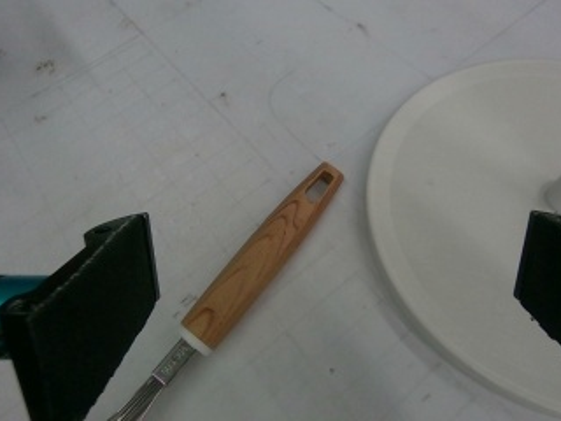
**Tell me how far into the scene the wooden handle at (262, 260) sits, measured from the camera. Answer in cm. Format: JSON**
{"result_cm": 19.3}

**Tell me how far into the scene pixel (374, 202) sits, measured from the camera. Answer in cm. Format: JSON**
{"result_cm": 20.4}

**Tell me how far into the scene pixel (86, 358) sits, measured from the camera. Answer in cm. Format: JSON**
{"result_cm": 6.8}

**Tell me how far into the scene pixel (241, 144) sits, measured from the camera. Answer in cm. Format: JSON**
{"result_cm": 25.0}

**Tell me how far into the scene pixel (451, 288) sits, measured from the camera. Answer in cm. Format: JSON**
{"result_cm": 17.6}

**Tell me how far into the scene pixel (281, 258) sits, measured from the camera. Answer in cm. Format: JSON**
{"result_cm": 19.7}

